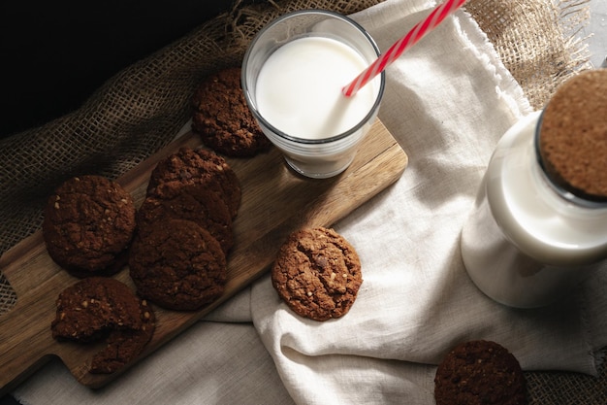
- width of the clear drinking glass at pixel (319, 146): 3.4 inches
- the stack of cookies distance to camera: 25.0 inches
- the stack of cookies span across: 2.4 inches
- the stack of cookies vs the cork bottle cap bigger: the stack of cookies
